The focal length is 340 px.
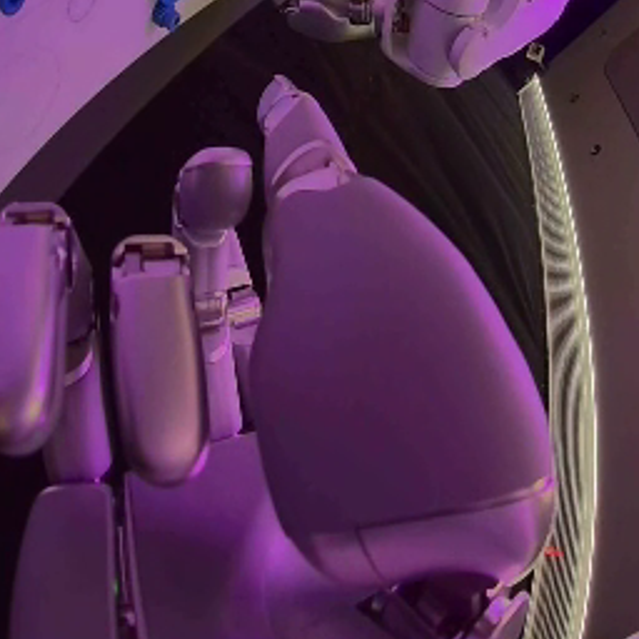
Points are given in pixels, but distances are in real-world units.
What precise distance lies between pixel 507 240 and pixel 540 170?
95.1cm

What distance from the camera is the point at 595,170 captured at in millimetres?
1595

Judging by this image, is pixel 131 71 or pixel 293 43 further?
pixel 293 43

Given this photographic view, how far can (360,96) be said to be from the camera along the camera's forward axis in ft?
3.248

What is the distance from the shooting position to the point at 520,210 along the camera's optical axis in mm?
1616

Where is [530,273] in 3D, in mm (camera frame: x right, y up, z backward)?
(1052, 141, -1495)

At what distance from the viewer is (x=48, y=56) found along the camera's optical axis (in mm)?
133

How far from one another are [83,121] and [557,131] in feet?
9.158

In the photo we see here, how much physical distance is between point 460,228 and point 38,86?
4.112ft

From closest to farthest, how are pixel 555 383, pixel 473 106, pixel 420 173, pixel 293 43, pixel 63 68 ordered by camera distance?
pixel 63 68 → pixel 293 43 → pixel 420 173 → pixel 555 383 → pixel 473 106

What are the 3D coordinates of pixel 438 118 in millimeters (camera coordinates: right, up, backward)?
(529, 677, -1293)

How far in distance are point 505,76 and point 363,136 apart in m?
2.404

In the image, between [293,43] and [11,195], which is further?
[293,43]

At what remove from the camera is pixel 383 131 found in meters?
1.016

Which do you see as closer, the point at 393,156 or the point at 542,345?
the point at 393,156

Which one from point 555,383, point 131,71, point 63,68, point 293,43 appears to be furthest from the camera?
point 555,383

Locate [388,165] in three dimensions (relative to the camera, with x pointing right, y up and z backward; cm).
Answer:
(21.9, 37.7, -98.7)

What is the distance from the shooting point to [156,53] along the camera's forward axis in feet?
0.890

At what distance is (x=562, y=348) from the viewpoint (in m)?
1.364

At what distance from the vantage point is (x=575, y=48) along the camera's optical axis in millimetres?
2095

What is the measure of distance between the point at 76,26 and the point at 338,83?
3.063ft

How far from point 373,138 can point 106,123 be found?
85.9 centimetres

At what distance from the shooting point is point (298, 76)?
0.826m
